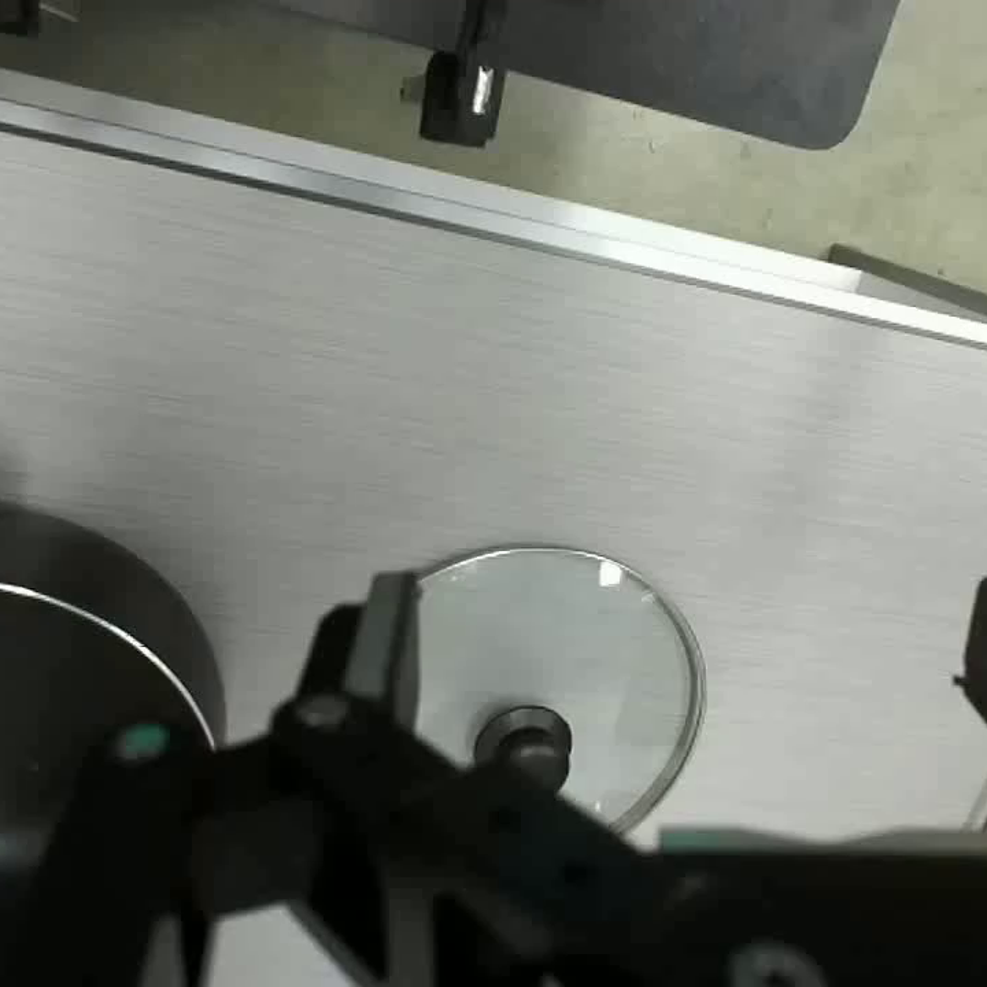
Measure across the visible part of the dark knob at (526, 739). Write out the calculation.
True size ≈ 5.5 cm
Endpoints: (486, 724), (569, 757)
Size in pixels = √((569 - 486)² + (757 - 724)²) = 89 px
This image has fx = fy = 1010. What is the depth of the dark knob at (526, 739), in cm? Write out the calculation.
Distance from the camera = focal length × true size / size in pixels = 1010 × 5.5 / 89 = 62.4 cm
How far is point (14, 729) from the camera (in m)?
0.560
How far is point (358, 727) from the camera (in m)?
0.113
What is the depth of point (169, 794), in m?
0.100
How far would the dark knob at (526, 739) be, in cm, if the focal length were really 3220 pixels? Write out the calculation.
Distance from the camera = focal length × true size / size in pixels = 3220 × 5.5 / 89 = 199.0 cm
